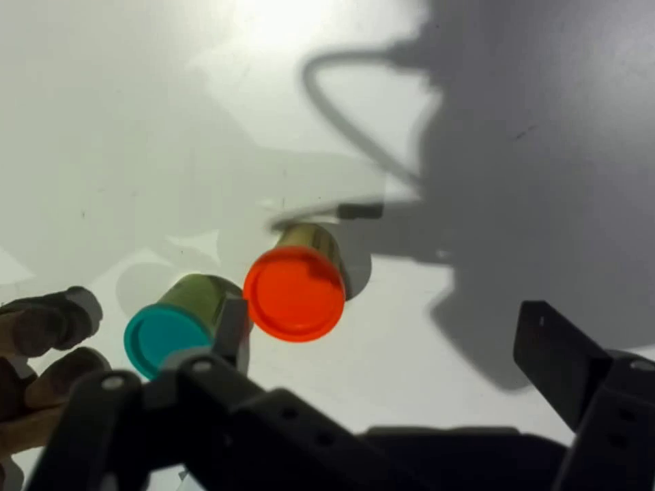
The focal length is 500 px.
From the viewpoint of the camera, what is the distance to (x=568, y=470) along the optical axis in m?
0.08

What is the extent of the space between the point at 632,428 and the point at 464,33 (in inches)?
7.83

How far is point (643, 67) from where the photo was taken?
0.24 metres

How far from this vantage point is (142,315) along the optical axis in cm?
26.0

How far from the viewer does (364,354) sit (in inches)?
12.62

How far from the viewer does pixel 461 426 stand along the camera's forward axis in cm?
33.5

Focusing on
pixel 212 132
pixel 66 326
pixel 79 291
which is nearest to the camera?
pixel 212 132

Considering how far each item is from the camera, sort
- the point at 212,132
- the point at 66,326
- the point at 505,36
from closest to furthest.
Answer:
the point at 505,36, the point at 212,132, the point at 66,326

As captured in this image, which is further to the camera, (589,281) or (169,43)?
(589,281)

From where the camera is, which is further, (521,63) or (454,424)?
(454,424)

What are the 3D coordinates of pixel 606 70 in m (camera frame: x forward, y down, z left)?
(0.241, -0.081, -0.127)

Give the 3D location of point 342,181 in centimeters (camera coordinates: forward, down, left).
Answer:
(27.5, -3.5, -0.8)

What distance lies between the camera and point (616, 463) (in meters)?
0.08

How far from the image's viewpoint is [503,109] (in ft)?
0.83

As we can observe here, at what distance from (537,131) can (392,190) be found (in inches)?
2.96

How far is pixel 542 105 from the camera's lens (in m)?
0.25

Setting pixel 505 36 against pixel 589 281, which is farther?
pixel 589 281

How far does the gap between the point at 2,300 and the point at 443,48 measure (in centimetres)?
32.6

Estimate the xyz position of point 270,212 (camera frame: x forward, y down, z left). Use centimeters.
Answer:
(28.7, -1.9, 3.3)

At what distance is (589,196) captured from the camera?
0.27 metres

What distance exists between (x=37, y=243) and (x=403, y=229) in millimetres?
233

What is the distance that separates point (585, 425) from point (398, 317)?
0.705ft

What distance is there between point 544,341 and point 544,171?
14.1 cm
